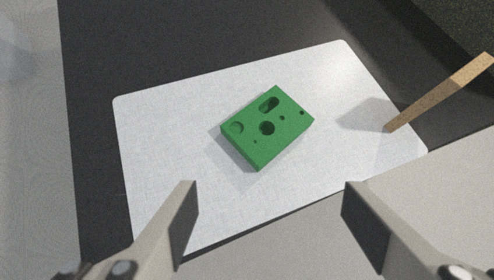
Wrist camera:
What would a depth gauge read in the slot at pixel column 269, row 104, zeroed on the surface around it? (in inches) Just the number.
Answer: 1.0
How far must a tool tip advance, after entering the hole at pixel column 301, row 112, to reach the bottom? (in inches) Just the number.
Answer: 0.3
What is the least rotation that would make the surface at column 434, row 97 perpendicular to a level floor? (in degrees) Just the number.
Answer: 0
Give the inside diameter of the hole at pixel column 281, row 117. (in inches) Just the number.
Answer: 0.5
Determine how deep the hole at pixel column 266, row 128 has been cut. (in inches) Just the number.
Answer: 1.1
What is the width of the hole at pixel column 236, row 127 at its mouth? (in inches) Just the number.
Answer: 1.1
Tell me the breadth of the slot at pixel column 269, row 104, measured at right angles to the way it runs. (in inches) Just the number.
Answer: 1.0
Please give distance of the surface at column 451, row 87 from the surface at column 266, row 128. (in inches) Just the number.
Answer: 12.1
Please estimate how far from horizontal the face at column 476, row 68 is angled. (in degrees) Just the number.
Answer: 0
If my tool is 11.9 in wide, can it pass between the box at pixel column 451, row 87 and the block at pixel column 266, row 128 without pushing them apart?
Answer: no
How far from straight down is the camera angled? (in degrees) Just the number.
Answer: 24
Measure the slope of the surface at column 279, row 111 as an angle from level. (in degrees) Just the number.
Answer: 0
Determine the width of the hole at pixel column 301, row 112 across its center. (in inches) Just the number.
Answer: 0.4
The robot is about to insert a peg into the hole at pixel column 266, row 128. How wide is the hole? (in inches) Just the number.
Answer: 1.3
